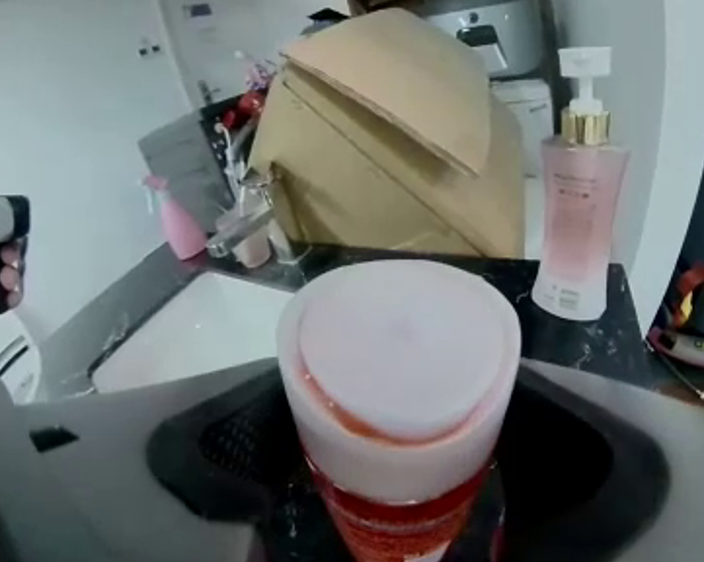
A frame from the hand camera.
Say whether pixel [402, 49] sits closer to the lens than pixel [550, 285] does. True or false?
false

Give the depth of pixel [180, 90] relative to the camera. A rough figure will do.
approx. 191 centimetres

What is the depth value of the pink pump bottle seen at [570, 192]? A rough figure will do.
approx. 18 centimetres

